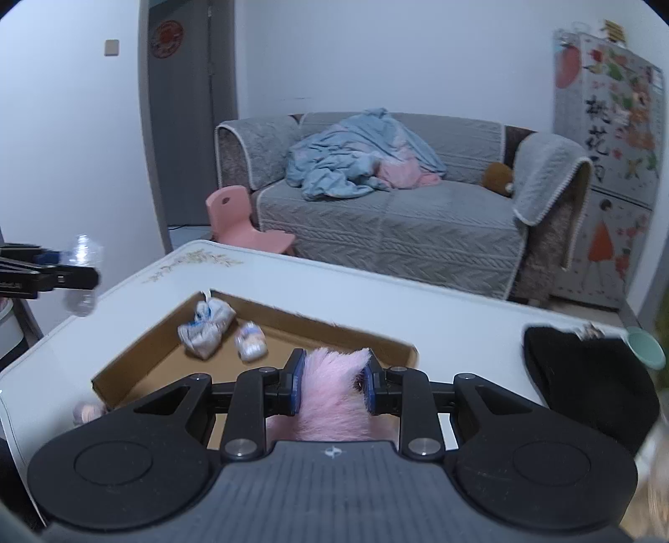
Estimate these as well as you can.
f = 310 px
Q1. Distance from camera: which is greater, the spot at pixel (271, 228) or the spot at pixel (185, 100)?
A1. the spot at pixel (185, 100)

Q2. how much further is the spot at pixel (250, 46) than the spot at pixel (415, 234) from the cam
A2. about 0.45 m

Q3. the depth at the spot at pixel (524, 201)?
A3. about 0.94 m

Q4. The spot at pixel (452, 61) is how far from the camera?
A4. about 1.28 m

